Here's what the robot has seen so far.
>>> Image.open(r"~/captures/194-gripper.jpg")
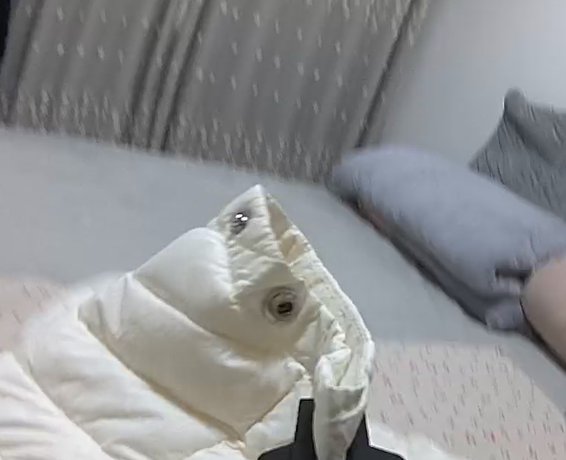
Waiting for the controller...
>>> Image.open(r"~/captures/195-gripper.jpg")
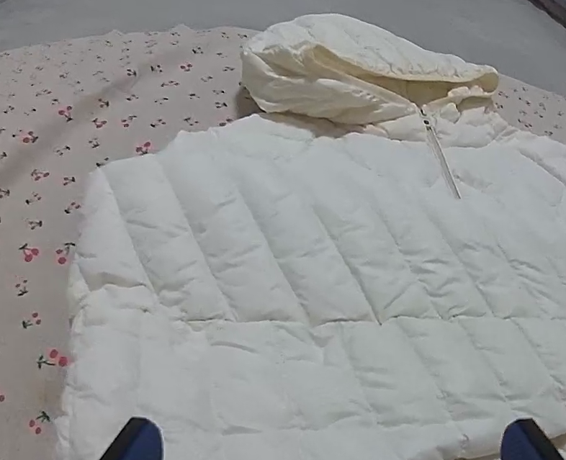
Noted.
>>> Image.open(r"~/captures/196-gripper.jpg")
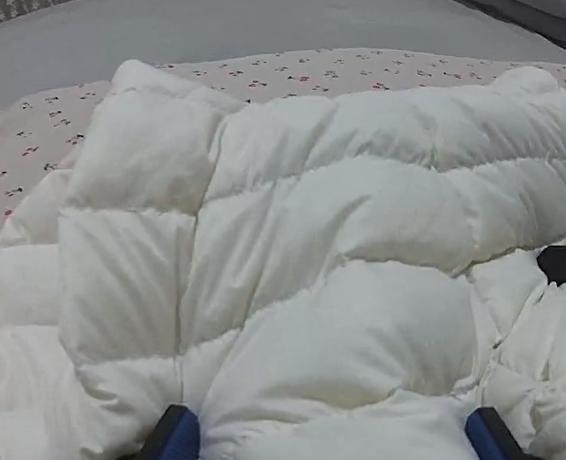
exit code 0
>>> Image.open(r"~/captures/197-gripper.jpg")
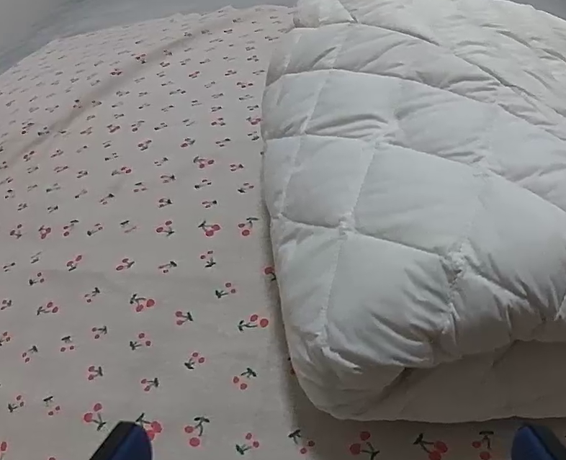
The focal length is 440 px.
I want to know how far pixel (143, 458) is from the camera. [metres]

Roughly 0.1 m from the viewpoint.

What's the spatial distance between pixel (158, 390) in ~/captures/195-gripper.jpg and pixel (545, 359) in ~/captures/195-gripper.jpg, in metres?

0.2 m

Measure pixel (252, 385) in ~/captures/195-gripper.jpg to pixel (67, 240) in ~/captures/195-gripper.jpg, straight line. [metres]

It comes to 0.2 m.

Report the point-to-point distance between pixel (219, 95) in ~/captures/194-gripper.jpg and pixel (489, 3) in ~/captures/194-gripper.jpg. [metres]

Approximately 1.4 m.

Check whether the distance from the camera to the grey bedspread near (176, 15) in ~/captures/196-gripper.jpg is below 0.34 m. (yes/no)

no

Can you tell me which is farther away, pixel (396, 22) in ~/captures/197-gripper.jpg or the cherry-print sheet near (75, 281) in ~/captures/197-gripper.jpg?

The cherry-print sheet near (75, 281) in ~/captures/197-gripper.jpg is the farther one.

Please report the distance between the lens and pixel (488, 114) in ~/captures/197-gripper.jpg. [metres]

Close to 0.2 m.

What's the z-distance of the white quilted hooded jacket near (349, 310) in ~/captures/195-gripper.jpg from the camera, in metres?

It's about 0.2 m away.

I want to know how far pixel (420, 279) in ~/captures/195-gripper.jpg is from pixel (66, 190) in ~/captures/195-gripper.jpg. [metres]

Roughly 0.3 m.

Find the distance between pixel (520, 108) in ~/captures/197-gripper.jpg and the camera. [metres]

0.2 m, roughly.

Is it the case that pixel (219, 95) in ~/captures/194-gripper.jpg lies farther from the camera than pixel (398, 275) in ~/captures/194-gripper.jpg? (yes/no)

yes

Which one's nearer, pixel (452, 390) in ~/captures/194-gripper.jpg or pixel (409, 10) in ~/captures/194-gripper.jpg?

Pixel (452, 390) in ~/captures/194-gripper.jpg, by the look of it.

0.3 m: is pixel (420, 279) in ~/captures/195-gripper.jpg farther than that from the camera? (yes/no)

no

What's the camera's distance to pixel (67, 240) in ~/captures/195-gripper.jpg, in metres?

Looks like 0.3 m.

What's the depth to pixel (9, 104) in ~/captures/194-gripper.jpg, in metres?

I'd say 1.9 m.

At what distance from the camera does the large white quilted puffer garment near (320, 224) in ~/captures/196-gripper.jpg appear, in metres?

It's about 0.1 m away.

